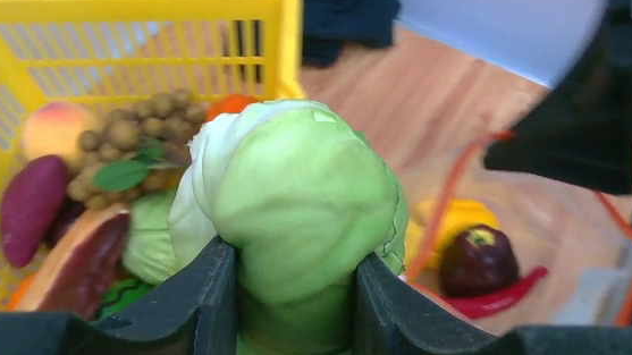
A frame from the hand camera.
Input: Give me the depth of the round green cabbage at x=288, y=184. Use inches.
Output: I'd estimate 5 inches.
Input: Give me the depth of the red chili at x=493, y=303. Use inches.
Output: I'd estimate 15 inches.
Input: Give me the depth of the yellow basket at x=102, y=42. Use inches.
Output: I'd estimate 16 inches.
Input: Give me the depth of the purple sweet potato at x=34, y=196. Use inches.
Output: I'd estimate 16 inches.
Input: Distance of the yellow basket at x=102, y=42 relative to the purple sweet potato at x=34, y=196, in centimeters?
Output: The distance is about 16 centimeters.
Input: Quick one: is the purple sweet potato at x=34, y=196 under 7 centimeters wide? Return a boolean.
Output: True
